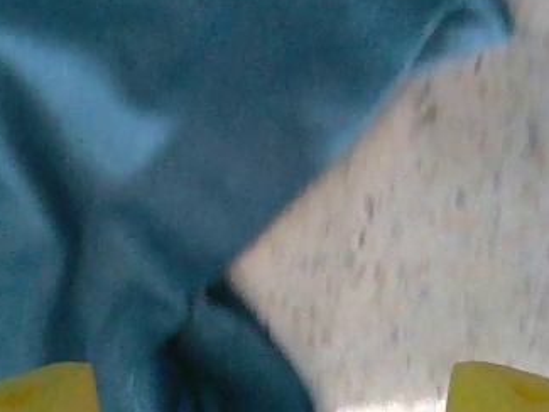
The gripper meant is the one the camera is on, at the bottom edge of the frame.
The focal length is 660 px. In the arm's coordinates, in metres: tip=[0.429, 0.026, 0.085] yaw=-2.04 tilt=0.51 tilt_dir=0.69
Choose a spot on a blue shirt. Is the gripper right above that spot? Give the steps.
Blue shirt: at (58, 144)
Spot straight below the gripper: (410, 226)
Gap right in the picture ~ -0.091 m
Gap up in the picture ~ 0.014 m
Picture right, in the arm's axes = (cos(yaw), sin(yaw)) = (cos(-2.04), sin(-2.04)) = (-0.452, -0.892)
Picture up, in the arm's axes = (-sin(yaw), cos(yaw)) = (0.892, -0.452)
Move = gap right * picture right + gap up * picture up = -0.091 * (-0.452, -0.892) + 0.014 * (0.892, -0.452) = (0.054, 0.075) m
New position = tip + move = (0.429, 0.026) + (0.054, 0.075) = (0.483, 0.101) m
Distance to move = sqrt(0.054**2 + 0.075**2) = 0.092 m
Lined up (within 0.02 m)? 0.092 >= 0.02, so no
